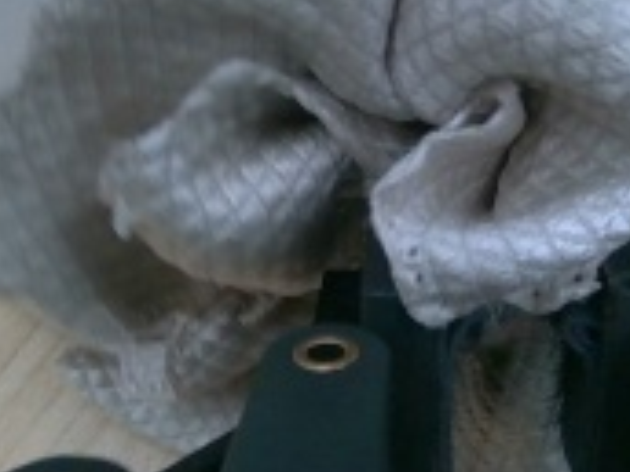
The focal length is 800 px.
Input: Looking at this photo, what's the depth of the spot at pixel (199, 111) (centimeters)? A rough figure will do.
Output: 8 centimeters
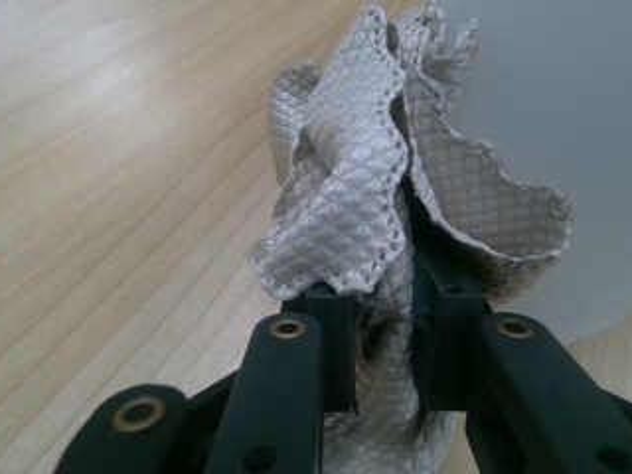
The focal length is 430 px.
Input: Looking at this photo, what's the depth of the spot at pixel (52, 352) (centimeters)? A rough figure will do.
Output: 13 centimeters
